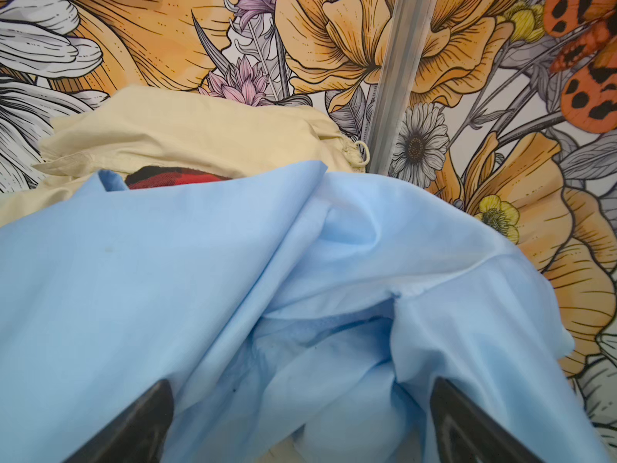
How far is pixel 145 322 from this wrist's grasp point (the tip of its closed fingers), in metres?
0.066

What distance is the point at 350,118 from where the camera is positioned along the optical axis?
0.461 meters

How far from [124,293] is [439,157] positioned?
1.309 feet

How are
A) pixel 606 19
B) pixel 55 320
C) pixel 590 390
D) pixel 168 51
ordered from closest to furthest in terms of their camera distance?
1. pixel 55 320
2. pixel 606 19
3. pixel 590 390
4. pixel 168 51

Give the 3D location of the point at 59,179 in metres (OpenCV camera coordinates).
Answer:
(-0.252, -0.048, 0.257)

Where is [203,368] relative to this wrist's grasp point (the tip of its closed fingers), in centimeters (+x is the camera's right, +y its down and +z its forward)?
(-3.9, -0.2, 1.0)

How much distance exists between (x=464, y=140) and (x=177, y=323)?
1.221 feet

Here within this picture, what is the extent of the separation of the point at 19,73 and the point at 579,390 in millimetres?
679

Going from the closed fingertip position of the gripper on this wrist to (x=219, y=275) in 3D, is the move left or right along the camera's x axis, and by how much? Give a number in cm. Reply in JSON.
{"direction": "left", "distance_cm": 3.5}

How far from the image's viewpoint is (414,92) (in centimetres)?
41.0

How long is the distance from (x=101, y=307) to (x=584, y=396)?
0.387 meters

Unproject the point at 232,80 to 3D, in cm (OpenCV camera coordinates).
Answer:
(-10.9, -20.0, 37.5)

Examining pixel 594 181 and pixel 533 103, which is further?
pixel 533 103

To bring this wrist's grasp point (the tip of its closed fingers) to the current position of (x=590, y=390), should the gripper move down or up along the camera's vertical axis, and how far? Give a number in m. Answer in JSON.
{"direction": "down", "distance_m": 0.081}

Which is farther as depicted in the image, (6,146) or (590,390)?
(6,146)

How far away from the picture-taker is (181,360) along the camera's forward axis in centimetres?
9.6

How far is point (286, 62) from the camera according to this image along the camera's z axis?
38.3 centimetres

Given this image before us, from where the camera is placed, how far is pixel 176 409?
9.5cm

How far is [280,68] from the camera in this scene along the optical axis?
38.5 centimetres

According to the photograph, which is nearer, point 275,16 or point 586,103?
point 586,103

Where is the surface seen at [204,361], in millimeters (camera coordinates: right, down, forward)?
(-43, 50, 103)

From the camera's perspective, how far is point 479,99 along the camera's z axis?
314mm

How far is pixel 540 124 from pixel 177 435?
362 millimetres

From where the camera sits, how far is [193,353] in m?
0.098

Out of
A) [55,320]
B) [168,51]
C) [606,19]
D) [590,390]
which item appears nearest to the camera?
[55,320]

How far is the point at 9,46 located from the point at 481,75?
534 mm

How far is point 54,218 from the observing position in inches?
4.60
